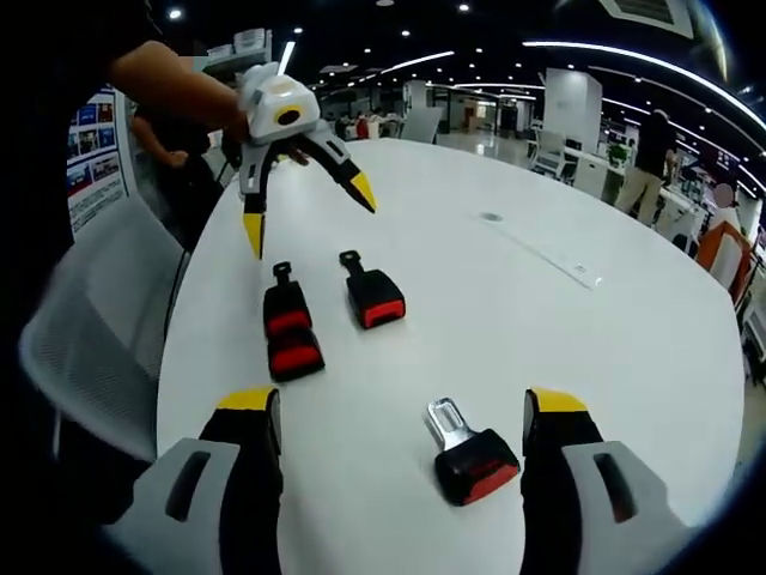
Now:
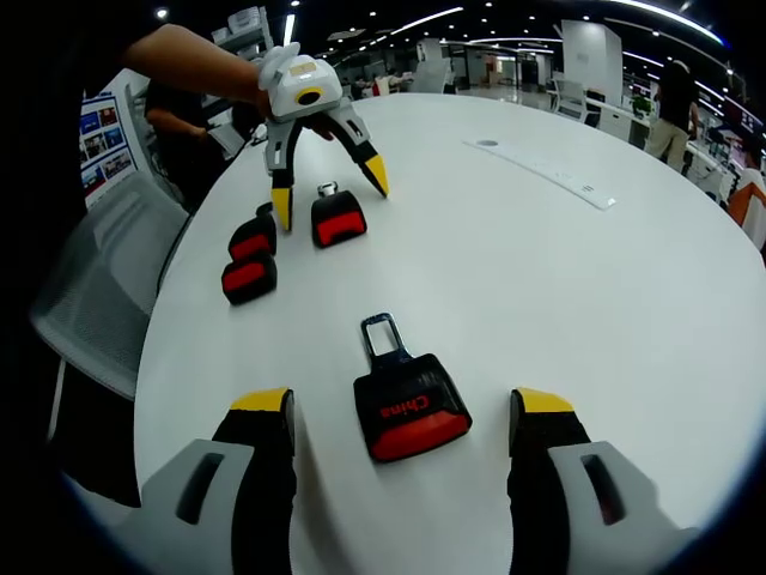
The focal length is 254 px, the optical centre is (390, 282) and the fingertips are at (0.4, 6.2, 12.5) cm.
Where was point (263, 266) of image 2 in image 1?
[314, 349]
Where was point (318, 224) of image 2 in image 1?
[366, 309]
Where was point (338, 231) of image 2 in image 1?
[379, 316]
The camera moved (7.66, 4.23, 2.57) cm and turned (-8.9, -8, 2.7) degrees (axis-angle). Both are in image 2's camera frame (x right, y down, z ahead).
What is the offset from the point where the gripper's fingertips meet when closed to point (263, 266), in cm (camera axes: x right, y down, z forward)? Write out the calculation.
Match in image 1: (314, 349)
Lens distortion: too large to triangulate
Depth ≈ 20.1 cm
Right of the camera ≈ -11.0 cm
Down from the camera ≈ -1.4 cm
Offset = (right, down, depth) − fingertips = (-11.0, -1.4, 20.1) − (0.4, 6.2, 12.5) = (-11.4, -7.6, 7.6) cm
Between the fingers? no
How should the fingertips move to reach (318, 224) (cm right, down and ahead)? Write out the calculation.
Match in image 1: (366, 309)
Lens distortion: small
Corrected for the turn = (366, 309) rotated by (8.9, 8, -2.7) degrees = (402, 270)
Shift in x = 402 − 318 = 84 px
Pixels from centre = 402 − 390 = 12 px
Depth = (focal length × move right − pixels from centre × move ahead) ÷ shift = (254 × 7.66 − 12 × 2.57) ÷ 84 = (1945.64 − 30.84) ÷ 84 = 1914.8 ÷ 84 = 22.8 cm
Right of the camera ≈ -6.8 cm
Down from the camera ≈ -5.4 cm
Offset = (right, down, depth) − fingertips = (-6.8, -5.4, 22.8) − (0.4, 6.2, 12.5) = (-7.2, -11.6, 10.3) cm
Between the fingers? no
